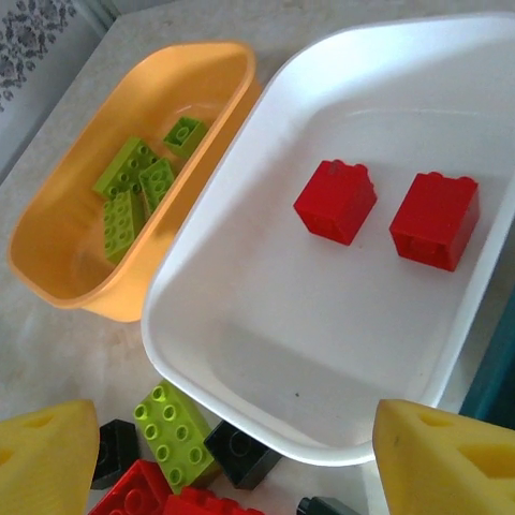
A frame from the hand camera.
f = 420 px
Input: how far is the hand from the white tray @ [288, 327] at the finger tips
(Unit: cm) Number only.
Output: 17.2
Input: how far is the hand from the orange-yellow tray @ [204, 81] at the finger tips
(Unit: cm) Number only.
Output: 36.0
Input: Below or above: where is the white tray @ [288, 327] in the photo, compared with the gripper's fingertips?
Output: above
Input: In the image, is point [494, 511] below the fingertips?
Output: yes
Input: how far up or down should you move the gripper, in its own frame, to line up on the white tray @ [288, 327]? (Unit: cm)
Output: down 7.8
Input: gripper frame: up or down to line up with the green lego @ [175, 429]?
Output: down
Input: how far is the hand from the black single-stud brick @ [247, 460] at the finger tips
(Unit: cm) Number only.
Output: 13.9
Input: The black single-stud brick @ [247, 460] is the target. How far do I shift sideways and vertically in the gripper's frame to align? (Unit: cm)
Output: right 0.7 / down 11.3
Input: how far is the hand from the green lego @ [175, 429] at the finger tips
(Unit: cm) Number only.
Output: 16.7
